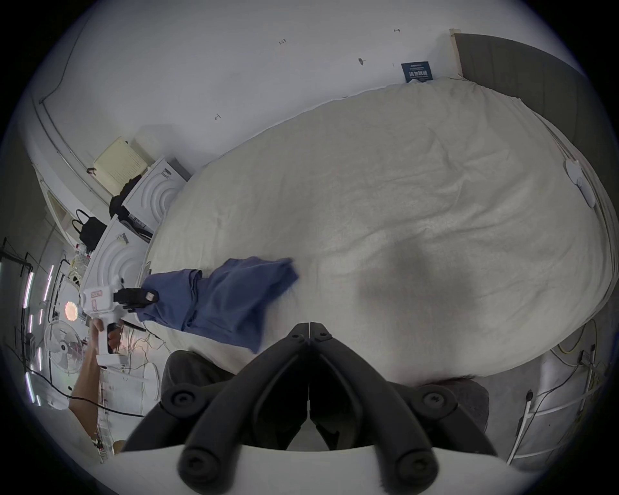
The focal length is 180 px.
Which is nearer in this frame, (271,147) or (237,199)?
(237,199)

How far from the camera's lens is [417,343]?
17.7 centimetres

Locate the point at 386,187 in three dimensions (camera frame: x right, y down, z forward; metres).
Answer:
(0.142, -0.112, 0.311)

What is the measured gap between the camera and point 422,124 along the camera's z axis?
1.173ft

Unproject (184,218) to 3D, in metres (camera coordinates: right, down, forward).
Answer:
(-0.583, -0.138, 0.722)

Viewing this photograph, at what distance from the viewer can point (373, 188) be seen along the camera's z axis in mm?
324

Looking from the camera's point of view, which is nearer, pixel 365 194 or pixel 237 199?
pixel 365 194

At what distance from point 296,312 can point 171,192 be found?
153.0 centimetres

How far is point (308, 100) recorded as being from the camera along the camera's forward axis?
2.849 ft

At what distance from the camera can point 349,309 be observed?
0.239 m

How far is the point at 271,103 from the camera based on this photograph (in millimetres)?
898

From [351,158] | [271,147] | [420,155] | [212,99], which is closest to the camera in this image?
[420,155]

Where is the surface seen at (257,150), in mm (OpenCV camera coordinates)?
(-237, -446, 740)

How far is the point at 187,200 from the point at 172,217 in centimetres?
14.4

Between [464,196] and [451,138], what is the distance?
19.3 centimetres

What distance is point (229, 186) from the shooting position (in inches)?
24.95

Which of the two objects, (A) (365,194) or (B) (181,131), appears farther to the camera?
(B) (181,131)

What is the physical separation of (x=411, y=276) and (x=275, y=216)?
30.4cm

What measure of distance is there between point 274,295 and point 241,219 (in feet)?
0.844

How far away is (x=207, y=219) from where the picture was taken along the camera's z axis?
0.576m

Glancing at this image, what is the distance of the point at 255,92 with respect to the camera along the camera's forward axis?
83.2cm

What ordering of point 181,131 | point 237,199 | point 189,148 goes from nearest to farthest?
point 237,199
point 181,131
point 189,148

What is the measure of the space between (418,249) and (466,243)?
0.251 ft
